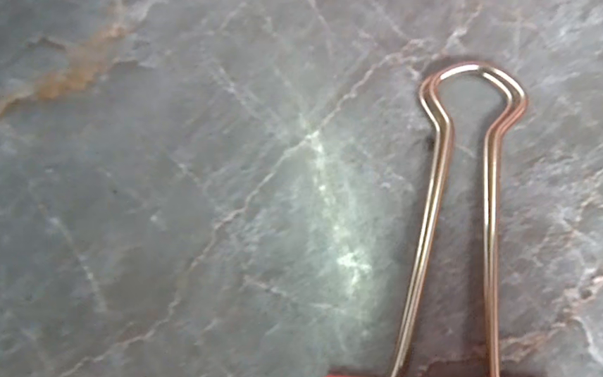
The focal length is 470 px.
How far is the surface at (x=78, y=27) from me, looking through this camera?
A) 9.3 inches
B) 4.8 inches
B)

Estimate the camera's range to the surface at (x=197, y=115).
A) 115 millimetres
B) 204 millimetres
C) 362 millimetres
A)

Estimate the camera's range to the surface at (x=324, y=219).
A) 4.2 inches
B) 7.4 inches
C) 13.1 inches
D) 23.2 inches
A)

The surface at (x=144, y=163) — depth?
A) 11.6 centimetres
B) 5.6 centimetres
A)

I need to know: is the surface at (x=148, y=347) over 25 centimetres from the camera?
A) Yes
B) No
B)

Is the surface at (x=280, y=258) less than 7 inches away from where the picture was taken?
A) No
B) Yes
B)

